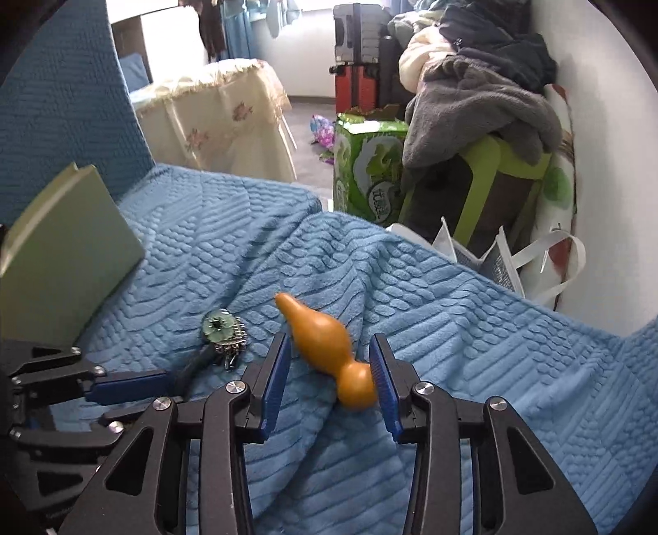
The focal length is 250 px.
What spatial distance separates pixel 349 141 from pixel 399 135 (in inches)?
5.26

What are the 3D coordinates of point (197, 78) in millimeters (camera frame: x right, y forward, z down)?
(-296, 389, -447)

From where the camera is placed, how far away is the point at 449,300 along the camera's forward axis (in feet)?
0.55

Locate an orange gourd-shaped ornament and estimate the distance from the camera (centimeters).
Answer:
[325,342], 12.9 centimeters

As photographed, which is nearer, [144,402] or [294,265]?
[144,402]

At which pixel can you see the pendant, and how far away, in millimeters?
[220, 325], 148 millimeters

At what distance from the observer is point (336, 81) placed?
44.50 inches

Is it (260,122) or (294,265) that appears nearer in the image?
(294,265)

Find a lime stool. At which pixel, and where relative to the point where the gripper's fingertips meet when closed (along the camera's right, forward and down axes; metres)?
(490, 175), offset (0.289, 0.223, -0.211)

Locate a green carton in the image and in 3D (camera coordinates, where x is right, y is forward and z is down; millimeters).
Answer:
(370, 165), at (112, 595, -278)

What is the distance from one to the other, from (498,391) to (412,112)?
691 millimetres

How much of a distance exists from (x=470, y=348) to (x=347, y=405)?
3.67 inches

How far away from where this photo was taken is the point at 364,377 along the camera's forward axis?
0.12 metres

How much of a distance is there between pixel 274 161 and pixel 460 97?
54.9 cm

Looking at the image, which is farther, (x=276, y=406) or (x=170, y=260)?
(x=170, y=260)

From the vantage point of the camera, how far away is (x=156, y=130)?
1.153ft

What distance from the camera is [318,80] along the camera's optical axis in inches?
65.80

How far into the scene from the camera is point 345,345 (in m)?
0.13

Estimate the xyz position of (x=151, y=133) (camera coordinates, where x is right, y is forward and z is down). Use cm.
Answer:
(-33.9, 34.6, -27.3)

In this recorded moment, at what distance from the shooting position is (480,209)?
16.08 inches

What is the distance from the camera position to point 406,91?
35.63 inches

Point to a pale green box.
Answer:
(62,255)
